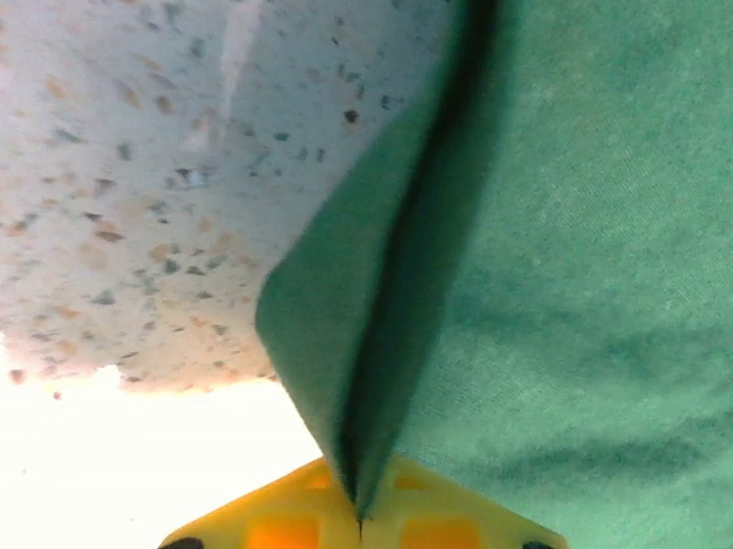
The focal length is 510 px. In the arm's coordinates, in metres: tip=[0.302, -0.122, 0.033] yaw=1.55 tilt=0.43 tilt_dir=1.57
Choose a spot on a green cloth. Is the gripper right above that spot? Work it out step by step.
Green cloth: at (530, 282)
Where the gripper would land: (318, 410)
Gap right in the picture ~ 0.052 m
Gap up in the picture ~ 0.023 m
Picture right, in the arm's axes = (cos(yaw), sin(yaw)) = (cos(1.55), sin(1.55)) = (0.021, 1.000)
Picture up, in the arm's axes = (-sin(yaw), cos(yaw)) = (-1.000, 0.021)
Move = gap right * picture right + gap up * picture up = 0.052 * (0.021, 1.000) + 0.023 * (-1.000, 0.021) = (-0.022, 0.052) m
New position = tip + move = (0.302, -0.122) + (-0.022, 0.052) = (0.280, -0.070) m
Length of the move = sqrt((-0.022)**2 + 0.052**2) = 0.056 m
Lined up (within 0.02 m)? 0.056 >= 0.02, so no
